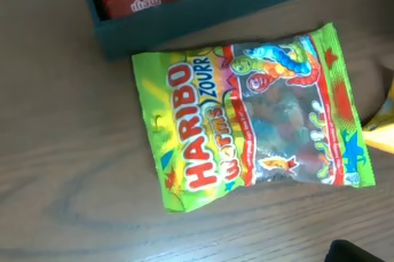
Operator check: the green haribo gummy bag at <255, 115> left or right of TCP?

Right

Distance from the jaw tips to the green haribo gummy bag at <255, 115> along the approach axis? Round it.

20 centimetres

